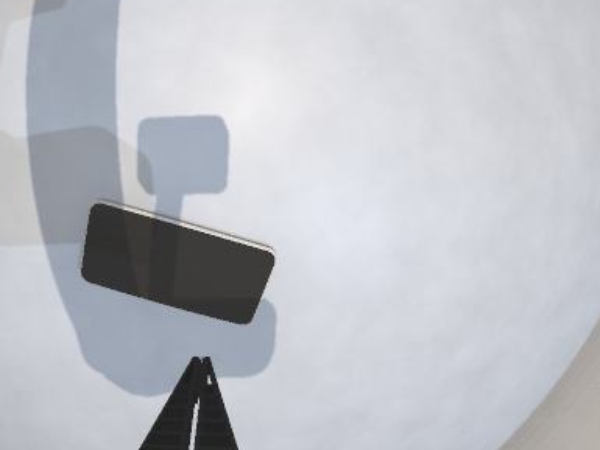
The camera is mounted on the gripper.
Measured from the camera, point (469, 215) is 286 mm away.
Measured from the camera, the phone at (175, 262) is 235 mm away.
Measured from the camera, point (112, 365) is 259 mm away.
Measured from the camera, point (131, 53) is 194 mm away.
Measured from the camera, point (276, 288) is 267 mm away.
Measured from the camera, point (16, 316) is 225 mm away.
Relative to the camera, point (518, 383) sits at a depth of 396 mm.
